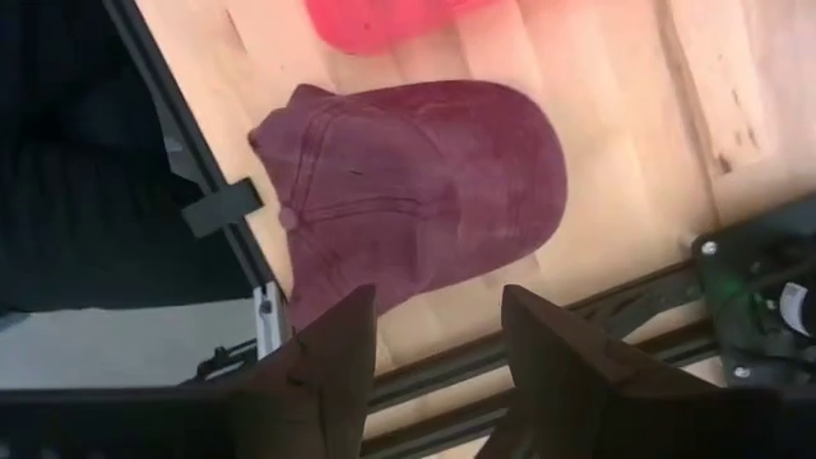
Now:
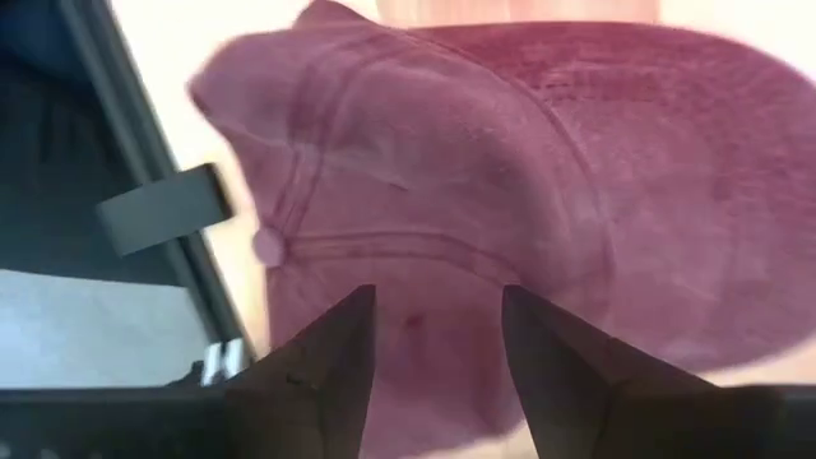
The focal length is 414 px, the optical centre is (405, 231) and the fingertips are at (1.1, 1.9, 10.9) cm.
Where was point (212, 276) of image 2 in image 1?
[253, 245]
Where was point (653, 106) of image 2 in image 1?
[466, 121]
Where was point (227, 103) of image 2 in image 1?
[269, 142]
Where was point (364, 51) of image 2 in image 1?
[332, 112]
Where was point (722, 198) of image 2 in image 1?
[498, 157]
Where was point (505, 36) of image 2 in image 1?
[396, 94]
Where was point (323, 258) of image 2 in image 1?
[321, 220]
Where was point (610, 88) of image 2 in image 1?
[446, 114]
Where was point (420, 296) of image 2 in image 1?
[373, 231]
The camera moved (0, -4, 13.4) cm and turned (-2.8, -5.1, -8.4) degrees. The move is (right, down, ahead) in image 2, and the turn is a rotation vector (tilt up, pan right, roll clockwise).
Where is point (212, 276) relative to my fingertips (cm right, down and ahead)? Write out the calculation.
In image 1: (253, 245)
Lens distortion: small
Without the rotation = (253, 245) rotated by (2.8, 5.1, 8.4) degrees = (294, 206)
Parallax in x = 294 - 212 = 82 px
Pixels from centre = 294 - 405 = -111 px
Depth = (focal length · move right - pixels from centre · move ahead) / parallax = (414 · 0 - (-111) · 13.4) / 82 = (0 - (-1487.4)) / 82 = 1487.4 / 82 = 18.1 cm
Right of the camera = (x - centre x) · depth / focal length = (212 - 405) · 18.1 / 414 = -8.4 cm
Down from the camera = (y - centre y) · depth / focal length = (276 - 231) · 18.1 / 414 = 2.0 cm
Offset = (right, down, depth) - fingertips = (-8.4, 2.0, 18.1) - (1.1, 1.9, 10.9) = (-9.5, 0.1, 7.2) cm
If I closed now, would that point be between the fingertips? no
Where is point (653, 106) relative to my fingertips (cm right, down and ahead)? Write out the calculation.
In image 1: (466, 121)
Lens distortion: small
Without the rotation = (466, 121) rotated by (2.8, 5.1, 8.4) degrees = (523, 110)
Parallax in x = 523 - 653 = -130 px
Pixels from centre = 523 - 405 = 118 px
Depth = (focal length · move right - pixels from centre · move ahead) / parallax = (414 · 0 - 118 · 13.4) / (-130) = (0 - 1581.2) / (-130) = -1581.2 / (-130) = 12.2 cm
Right of the camera = (x - centre x) · depth / focal length = (653 - 405) · 12.2 / 414 = 7.3 cm
Down from the camera = (y - centre y) · depth / focal length = (106 - 231) · 12.2 / 414 = -3.7 cm
Offset = (right, down, depth) - fingertips = (7.3, -3.7, 12.2) - (1.1, 1.9, 10.9) = (6.2, -5.6, 1.3) cm
If I closed now, would that point be between the fingertips? no
